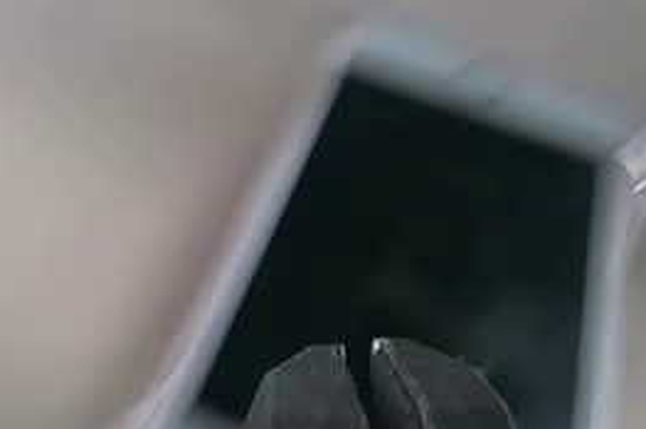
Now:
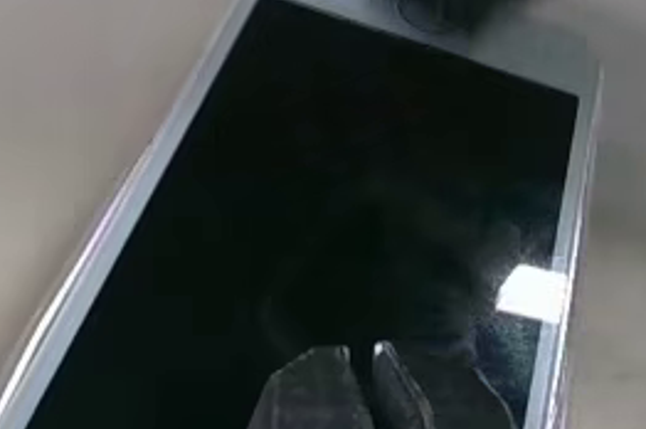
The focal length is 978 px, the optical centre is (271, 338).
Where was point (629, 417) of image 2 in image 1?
out of view
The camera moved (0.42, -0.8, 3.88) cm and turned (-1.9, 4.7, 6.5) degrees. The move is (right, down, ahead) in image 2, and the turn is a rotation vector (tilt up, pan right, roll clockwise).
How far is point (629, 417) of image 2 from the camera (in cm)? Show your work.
Same point in image 1: out of view, so can't triangulate
Estimated depth ≈ 11.6 cm
